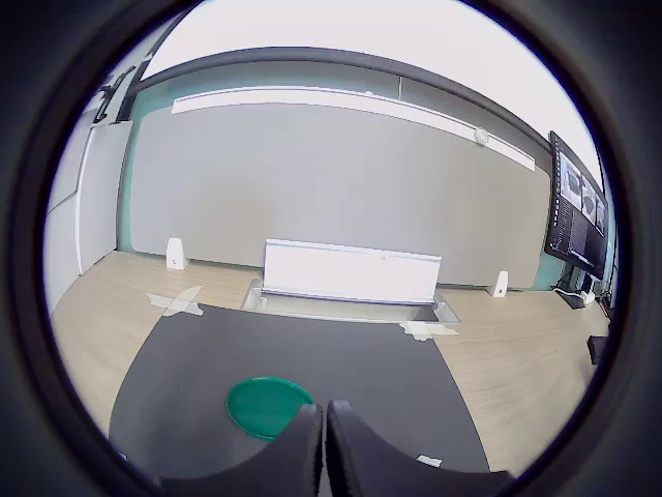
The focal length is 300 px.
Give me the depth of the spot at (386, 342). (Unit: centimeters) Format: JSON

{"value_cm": 37.3}

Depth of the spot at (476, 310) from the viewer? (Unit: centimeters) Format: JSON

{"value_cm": 48.0}

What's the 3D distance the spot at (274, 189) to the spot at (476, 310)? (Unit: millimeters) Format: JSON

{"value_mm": 420}

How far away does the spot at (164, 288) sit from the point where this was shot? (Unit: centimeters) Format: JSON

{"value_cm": 41.3}

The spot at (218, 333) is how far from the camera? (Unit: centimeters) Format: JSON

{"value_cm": 33.8}

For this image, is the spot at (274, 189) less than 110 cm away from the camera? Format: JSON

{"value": true}

